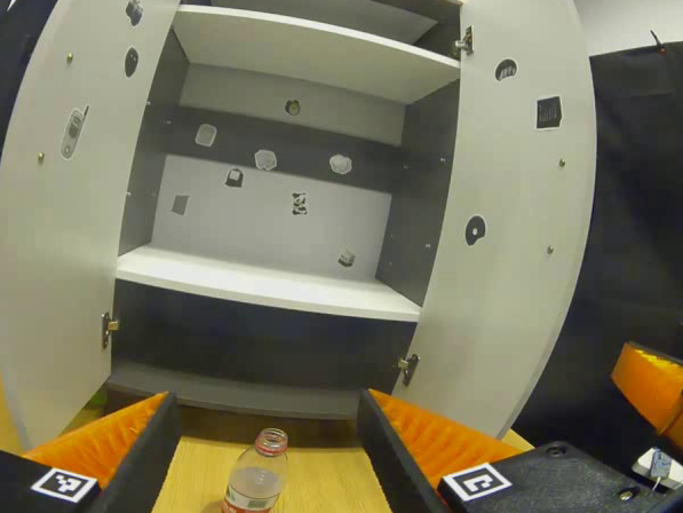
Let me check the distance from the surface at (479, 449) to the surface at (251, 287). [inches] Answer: 18
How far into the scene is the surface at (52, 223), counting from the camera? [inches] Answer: 10
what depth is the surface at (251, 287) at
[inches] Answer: 20
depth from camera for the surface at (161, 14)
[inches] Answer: 13
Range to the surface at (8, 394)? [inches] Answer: 7
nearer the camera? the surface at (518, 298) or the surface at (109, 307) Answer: surface at (518, 298)
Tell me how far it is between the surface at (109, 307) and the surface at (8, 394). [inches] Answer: 10
